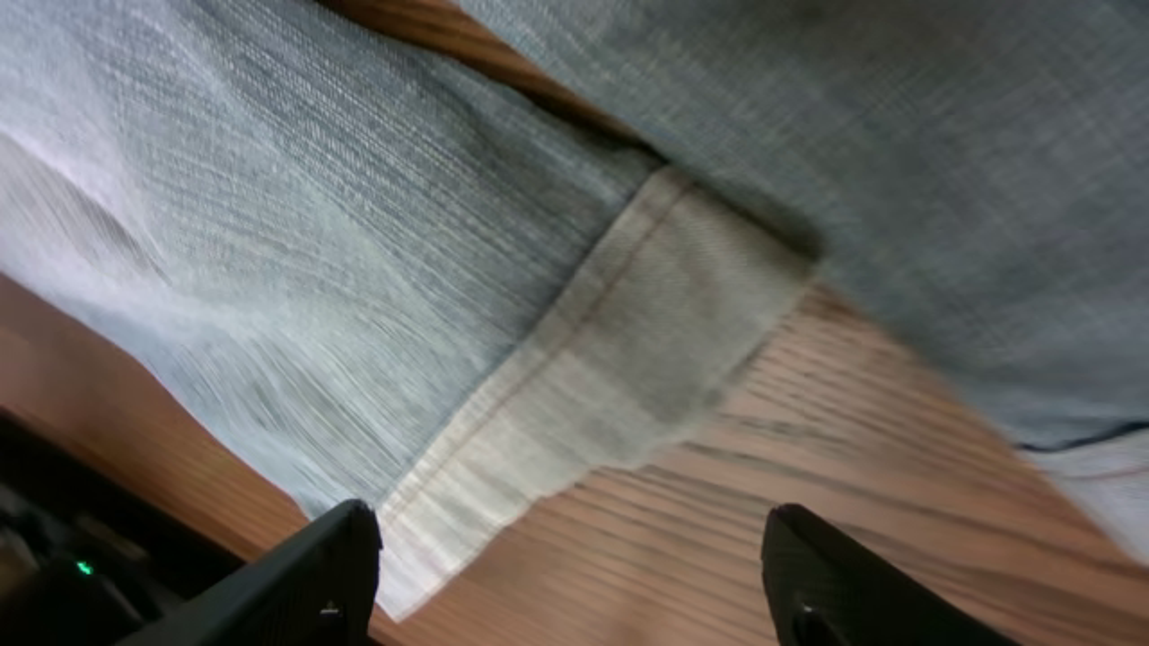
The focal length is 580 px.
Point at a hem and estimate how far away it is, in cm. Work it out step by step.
Location: (593, 388)
Opposite edges: (505, 361), (632, 466)
Apparent span = √((632 - 505)² + (466 - 361)²) = 165 px
Real span ≈ 4.3 cm
Distance from the camera = focal length × real span / apparent span = 580 × 4.3 / 165 = 15.1 cm
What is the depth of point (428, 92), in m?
0.129
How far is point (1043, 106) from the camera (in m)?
0.089
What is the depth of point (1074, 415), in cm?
10.5
